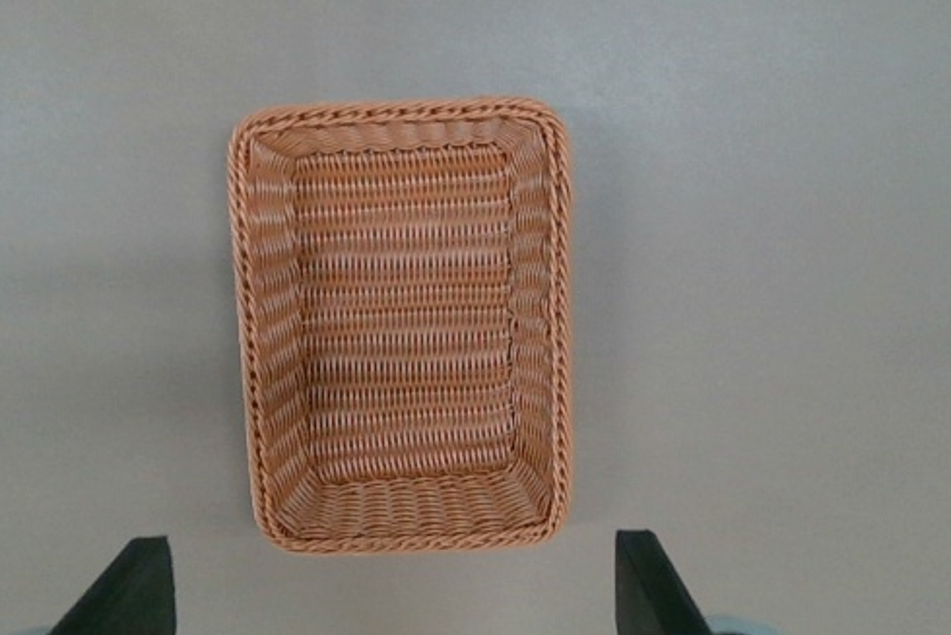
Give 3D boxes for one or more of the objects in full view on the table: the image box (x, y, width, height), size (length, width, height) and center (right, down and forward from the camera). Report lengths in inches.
brown wicker basket: [229, 97, 342, 456], [13.5, 9.6, 2.1], [-2.1, 0.4, 23.2] in

